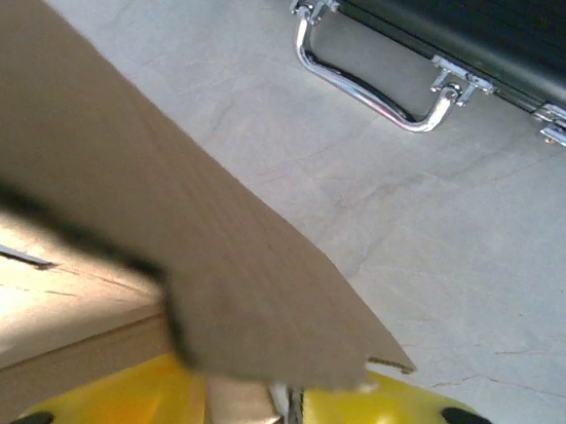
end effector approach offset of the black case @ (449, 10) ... 0.129 metres
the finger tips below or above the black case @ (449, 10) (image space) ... below
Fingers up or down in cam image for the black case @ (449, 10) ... up
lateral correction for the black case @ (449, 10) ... right
